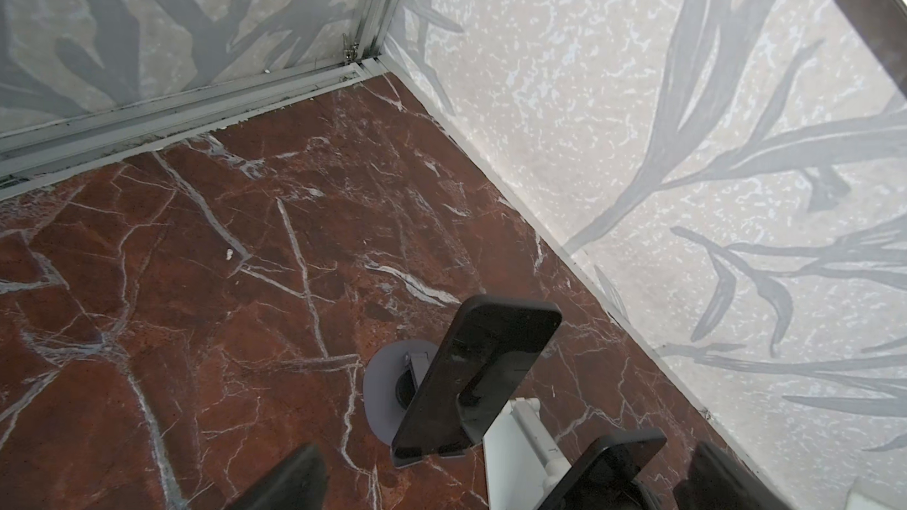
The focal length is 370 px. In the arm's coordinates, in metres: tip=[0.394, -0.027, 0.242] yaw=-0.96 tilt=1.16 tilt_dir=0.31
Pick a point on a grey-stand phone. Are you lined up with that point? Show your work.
Grey-stand phone: at (477, 377)
Going straight down, the gripper lands at: (308, 506)
Error right in the image ~ 0.063 m
Error up in the image ~ 0.063 m
Image right, in the arm's axes = (cos(yaw), sin(yaw)) = (cos(-0.96), sin(-0.96)) = (0.574, -0.819)
Image up, in the arm's axes = (-sin(yaw), cos(yaw)) = (0.819, 0.574)
Move = error right * image right + error up * image up = 0.063 * (0.574, -0.819) + 0.063 * (0.819, 0.574) = (0.088, -0.015) m
Goal = tip + move = (0.394, -0.027) + (0.088, -0.015) = (0.482, -0.042) m
Length of the move = sqrt(0.088**2 + (-0.015)**2) = 0.089 m
Lined up (within 0.02 m)? 0.089 >= 0.02, so no
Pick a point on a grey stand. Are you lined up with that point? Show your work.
Grey stand: at (382, 388)
Going straight down, the gripper lands at: (308, 506)
Error right in the image ~ 0.036 m
Error up in the image ~ 0.079 m
Image right, in the arm's axes = (cos(yaw), sin(yaw)) = (cos(-0.96), sin(-0.96)) = (0.574, -0.819)
Image up, in the arm's axes = (-sin(yaw), cos(yaw)) = (0.819, 0.574)
Move = error right * image right + error up * image up = 0.036 * (0.574, -0.819) + 0.079 * (0.819, 0.574) = (0.085, 0.016) m
Goal = tip + move = (0.394, -0.027) + (0.085, 0.016) = (0.479, -0.011) m
Length of the move = sqrt(0.085**2 + 0.016**2) = 0.086 m
Lined up (within 0.02 m)? 0.086 >= 0.02, so no
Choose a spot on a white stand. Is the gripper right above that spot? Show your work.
White stand: at (524, 468)
Going straight down, the gripper lands at: (308, 506)
Error right in the image ~ 0.160 m
Error up in the image ~ 0.027 m
Image right, in the arm's axes = (cos(yaw), sin(yaw)) = (cos(-0.96), sin(-0.96)) = (0.574, -0.819)
Image up, in the arm's axes = (-sin(yaw), cos(yaw)) = (0.819, 0.574)
Move = error right * image right + error up * image up = 0.160 * (0.574, -0.819) + 0.027 * (0.819, 0.574) = (0.114, -0.116) m
Goal = tip + move = (0.394, -0.027) + (0.114, -0.116) = (0.508, -0.143) m
Length of the move = sqrt(0.114**2 + (-0.116)**2) = 0.163 m
Lined up (within 0.02 m)? 0.163 >= 0.02, so no
